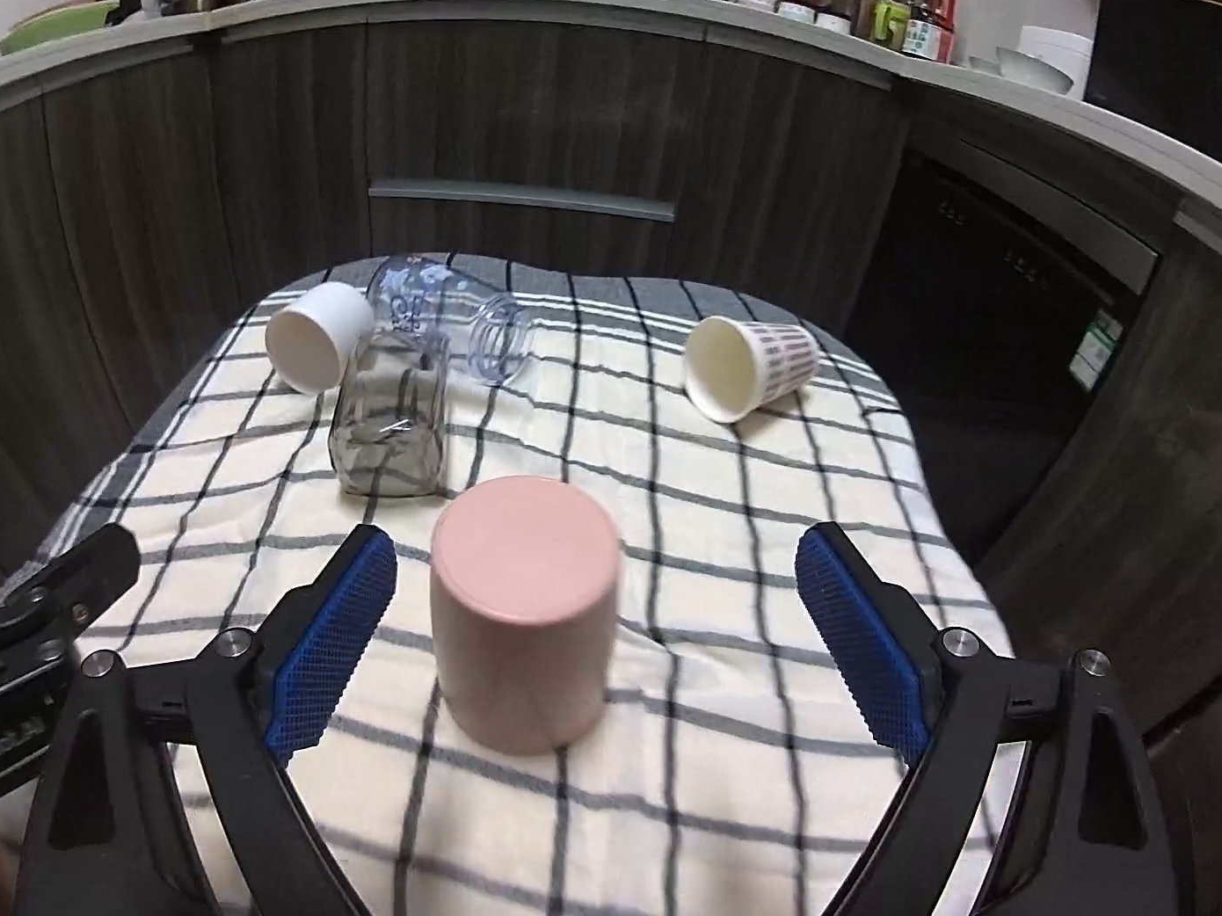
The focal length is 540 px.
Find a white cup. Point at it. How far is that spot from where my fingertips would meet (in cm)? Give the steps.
Where the fingertips would meet: at (599, 529), depth ≈ 12.9 cm
White cup: at (741, 366), depth ≈ 36.9 cm
Ahead = object depth − fingertip depth = 36.9 − 12.9 = 24.0 cm
Right of the fingertips ≈ 10.1 cm
Down from the fingertips ≈ -4.6 cm
Straight-line distance = √(ahead² + right² + down²) = √(24.0² + 10.1² + (-4.6)²) = 26.4 cm
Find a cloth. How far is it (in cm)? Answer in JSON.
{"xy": [731, 782], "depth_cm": 18.4}
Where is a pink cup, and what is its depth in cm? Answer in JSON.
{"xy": [526, 556], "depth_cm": 15.6}
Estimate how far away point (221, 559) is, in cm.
23.7
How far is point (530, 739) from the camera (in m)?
0.180
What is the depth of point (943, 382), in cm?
72.2
